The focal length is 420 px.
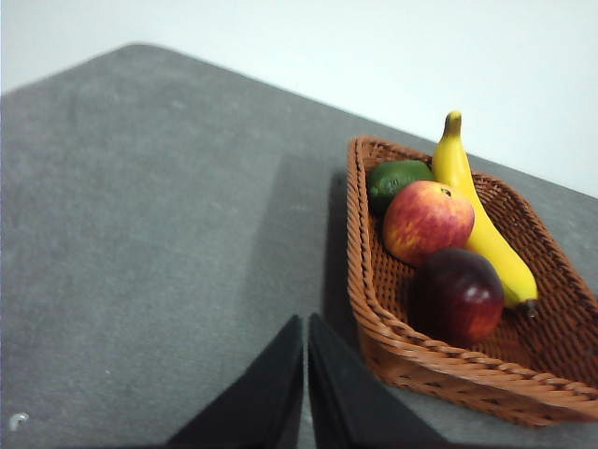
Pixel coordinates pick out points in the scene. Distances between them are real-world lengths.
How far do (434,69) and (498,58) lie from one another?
0.096 meters

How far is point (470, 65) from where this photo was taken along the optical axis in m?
0.669

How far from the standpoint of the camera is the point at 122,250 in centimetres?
28.9

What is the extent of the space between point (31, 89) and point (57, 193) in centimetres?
18.4

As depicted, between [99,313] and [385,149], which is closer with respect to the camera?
[99,313]

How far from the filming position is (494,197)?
1.514 feet

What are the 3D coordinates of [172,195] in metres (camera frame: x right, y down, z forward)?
(-0.113, -0.025, 0.359)

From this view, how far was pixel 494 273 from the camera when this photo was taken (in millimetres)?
285

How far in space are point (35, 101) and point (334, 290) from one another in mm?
339

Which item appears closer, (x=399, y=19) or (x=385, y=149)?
(x=385, y=149)

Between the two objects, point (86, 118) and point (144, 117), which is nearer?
point (86, 118)

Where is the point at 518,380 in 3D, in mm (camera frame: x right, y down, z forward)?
(109, 80, 220)

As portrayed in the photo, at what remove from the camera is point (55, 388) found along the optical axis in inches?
7.95

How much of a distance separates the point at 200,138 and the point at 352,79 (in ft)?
1.087

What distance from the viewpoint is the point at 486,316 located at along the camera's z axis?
0.272 metres

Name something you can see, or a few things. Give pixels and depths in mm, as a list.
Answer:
- woven basket [378, 323]: 220 mm
- yellow banana [479, 224]: 383 mm
- plum [459, 295]: 273 mm
- green fruit [395, 179]: 391 mm
- red-orange apple [427, 222]: 332 mm

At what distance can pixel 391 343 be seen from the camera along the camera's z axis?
0.217 m

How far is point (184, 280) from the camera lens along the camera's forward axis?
0.285m
